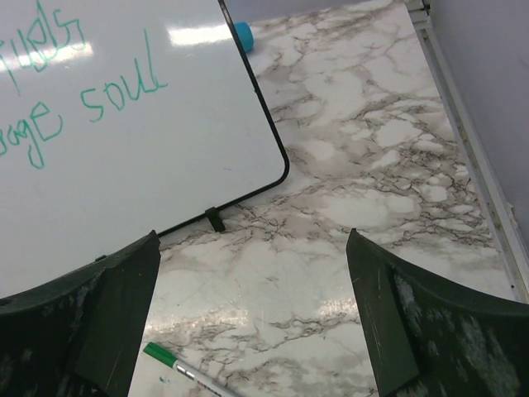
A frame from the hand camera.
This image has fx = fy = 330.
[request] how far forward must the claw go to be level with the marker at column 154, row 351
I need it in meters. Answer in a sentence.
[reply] In the pointing direction, the distance still to close between the jaws and the marker at column 154, row 351 is 0.023 m.
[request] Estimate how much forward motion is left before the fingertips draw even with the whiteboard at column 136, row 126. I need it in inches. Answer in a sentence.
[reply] Counting only the direction the gripper points, the whiteboard at column 136, row 126 is ahead of the jaw tips by 8.5 in.
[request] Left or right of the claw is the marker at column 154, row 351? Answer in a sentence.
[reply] From the hand's current position, the marker at column 154, row 351 is to the left.
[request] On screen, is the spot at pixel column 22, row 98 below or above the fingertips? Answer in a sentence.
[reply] The spot at pixel column 22, row 98 appears above the fingertips in the photo.
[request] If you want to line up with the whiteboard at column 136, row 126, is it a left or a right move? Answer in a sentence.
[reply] Aligning the TCP with the whiteboard at column 136, row 126 requires a shift to the left.
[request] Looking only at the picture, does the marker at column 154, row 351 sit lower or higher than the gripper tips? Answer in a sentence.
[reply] In the picture, the marker at column 154, row 351 appears lower than the gripper tips.
